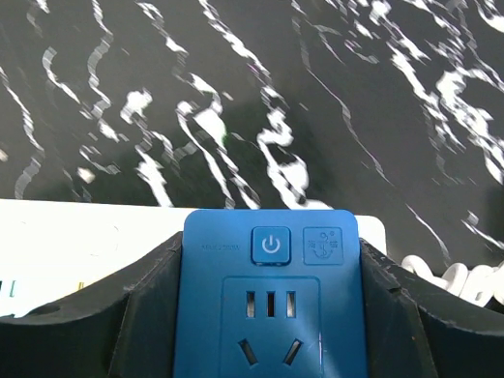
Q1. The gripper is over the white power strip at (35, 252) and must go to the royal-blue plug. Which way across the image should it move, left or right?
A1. right

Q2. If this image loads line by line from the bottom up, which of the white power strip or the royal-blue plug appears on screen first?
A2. the royal-blue plug

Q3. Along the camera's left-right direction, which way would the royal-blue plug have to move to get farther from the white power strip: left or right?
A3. right

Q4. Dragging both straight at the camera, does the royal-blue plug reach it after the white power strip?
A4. no

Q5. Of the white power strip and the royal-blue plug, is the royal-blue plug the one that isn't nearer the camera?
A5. no

